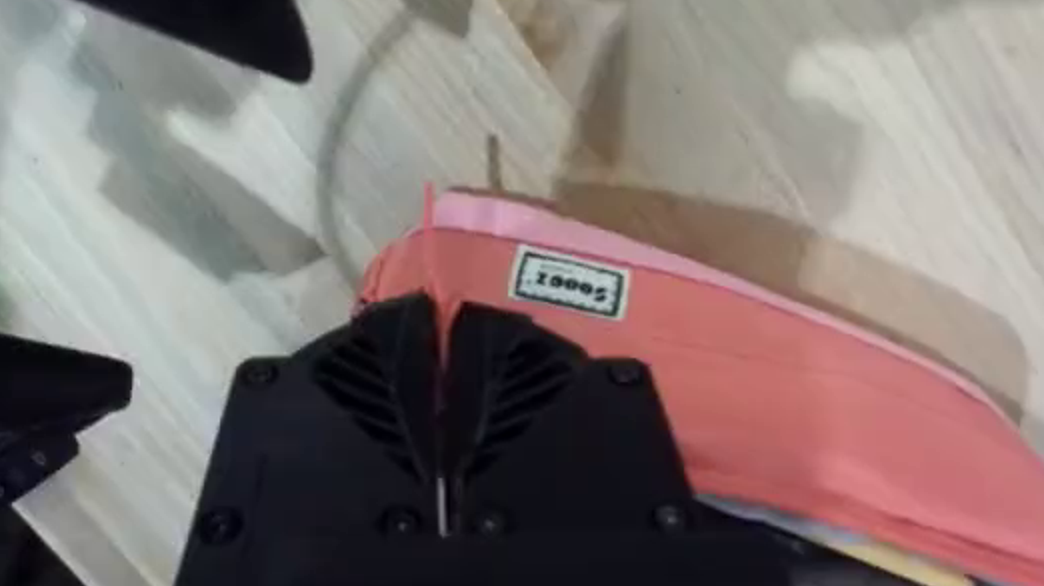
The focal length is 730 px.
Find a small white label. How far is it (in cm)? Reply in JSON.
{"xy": [567, 283], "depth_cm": 23.1}
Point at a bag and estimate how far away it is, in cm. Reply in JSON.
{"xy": [789, 389], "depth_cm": 20.8}
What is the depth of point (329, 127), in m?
0.273
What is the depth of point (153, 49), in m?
0.279
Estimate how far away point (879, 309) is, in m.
0.249
